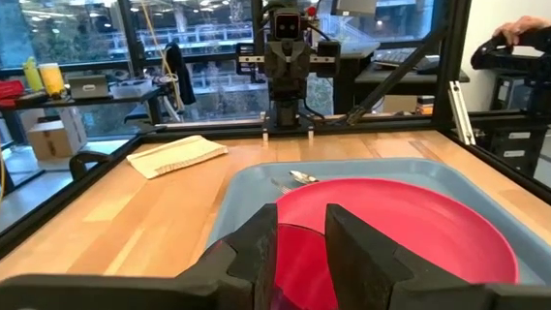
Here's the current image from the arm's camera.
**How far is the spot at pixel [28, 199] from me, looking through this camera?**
About 236.1 centimeters.

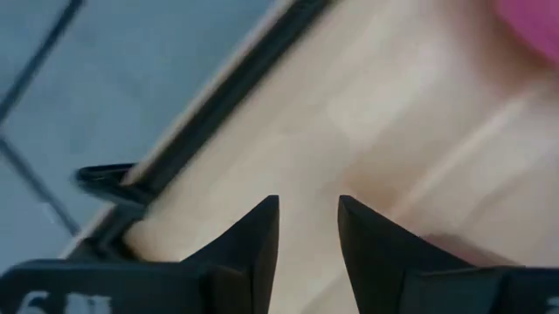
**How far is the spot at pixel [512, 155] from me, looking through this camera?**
About 22.5 centimeters.

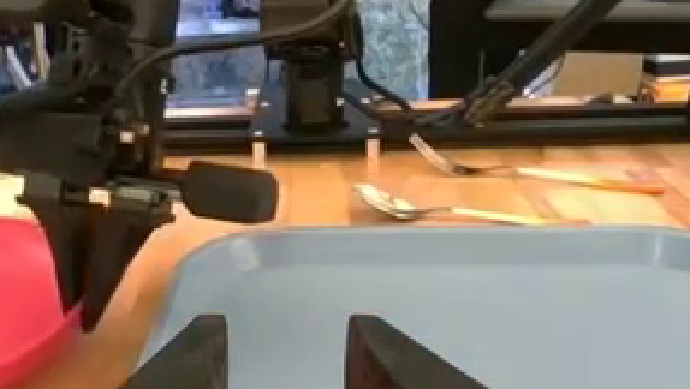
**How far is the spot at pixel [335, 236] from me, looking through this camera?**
About 57.0 centimeters.

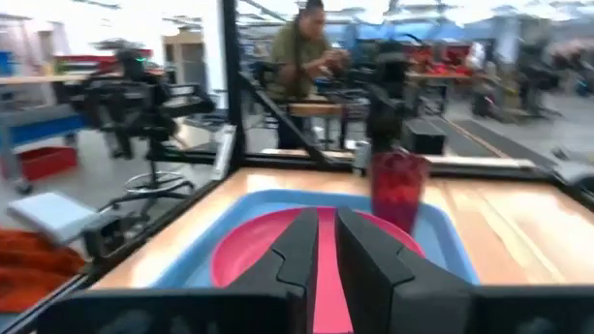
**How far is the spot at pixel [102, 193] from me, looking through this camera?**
About 276.9 centimeters.

